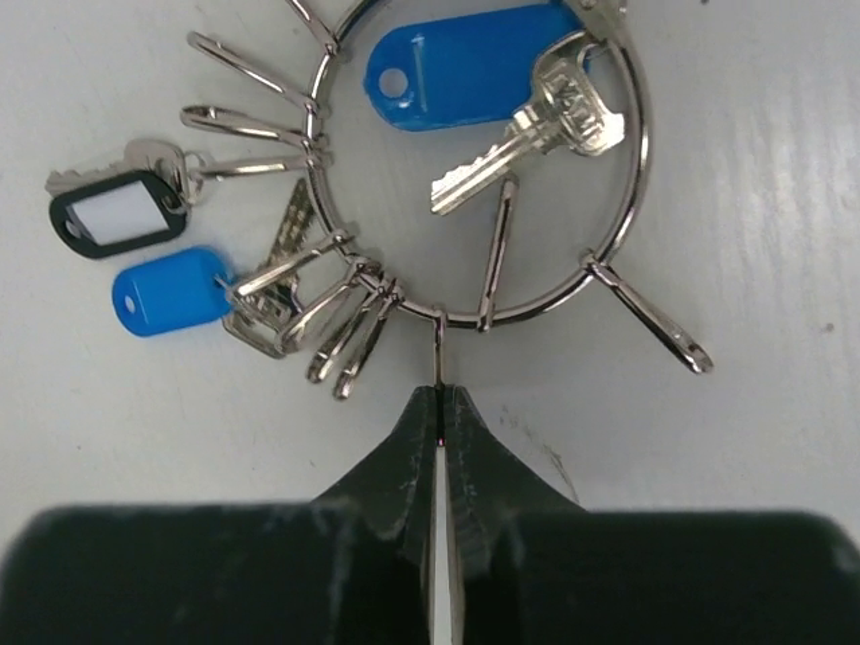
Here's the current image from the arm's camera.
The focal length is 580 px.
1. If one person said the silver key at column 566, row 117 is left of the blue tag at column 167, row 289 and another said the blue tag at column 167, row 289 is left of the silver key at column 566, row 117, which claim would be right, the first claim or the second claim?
the second claim
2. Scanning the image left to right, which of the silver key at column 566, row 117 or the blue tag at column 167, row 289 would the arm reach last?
the silver key
